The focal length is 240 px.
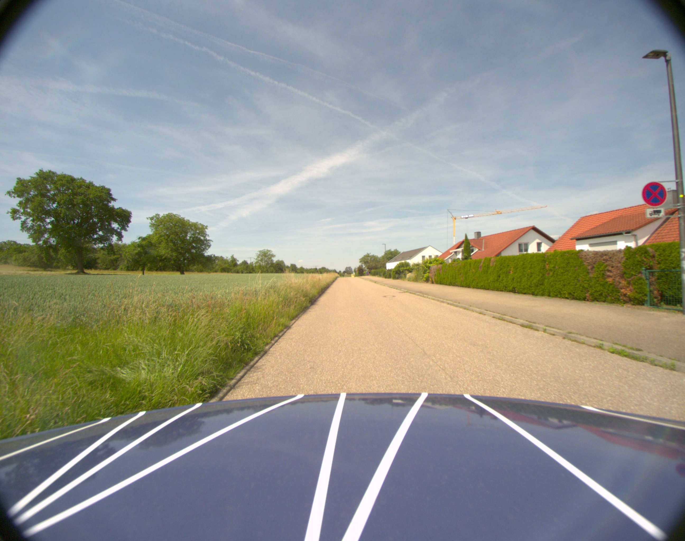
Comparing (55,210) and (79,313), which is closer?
(79,313)

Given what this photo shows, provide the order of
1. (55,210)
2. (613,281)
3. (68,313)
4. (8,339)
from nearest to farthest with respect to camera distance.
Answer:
(8,339) < (68,313) < (613,281) < (55,210)

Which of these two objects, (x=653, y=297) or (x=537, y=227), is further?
(x=537, y=227)

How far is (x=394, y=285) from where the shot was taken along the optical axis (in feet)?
79.0

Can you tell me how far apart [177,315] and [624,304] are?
11.8 m

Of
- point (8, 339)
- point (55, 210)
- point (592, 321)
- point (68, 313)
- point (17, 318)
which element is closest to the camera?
point (8, 339)

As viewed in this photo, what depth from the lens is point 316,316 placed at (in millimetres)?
9263

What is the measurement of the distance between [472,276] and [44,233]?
232ft

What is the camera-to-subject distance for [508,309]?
839 cm

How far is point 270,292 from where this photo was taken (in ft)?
28.4

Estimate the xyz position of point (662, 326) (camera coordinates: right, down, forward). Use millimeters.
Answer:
(7125, 1182, 5374)

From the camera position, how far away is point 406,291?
17072 mm

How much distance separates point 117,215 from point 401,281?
59.3m

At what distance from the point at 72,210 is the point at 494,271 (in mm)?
67786

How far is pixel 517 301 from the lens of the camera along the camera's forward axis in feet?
32.2

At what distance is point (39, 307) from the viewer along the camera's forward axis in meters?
5.46

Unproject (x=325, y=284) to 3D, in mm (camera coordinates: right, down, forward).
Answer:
(-1688, 1011, 21946)

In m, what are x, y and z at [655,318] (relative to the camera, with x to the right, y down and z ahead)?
(7.69, 1.12, 5.92)

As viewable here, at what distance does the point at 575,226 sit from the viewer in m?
23.4

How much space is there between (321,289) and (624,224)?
75.6ft

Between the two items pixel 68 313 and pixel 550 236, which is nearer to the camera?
pixel 68 313

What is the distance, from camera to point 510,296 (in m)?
11.3

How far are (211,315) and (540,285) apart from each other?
1164 centimetres
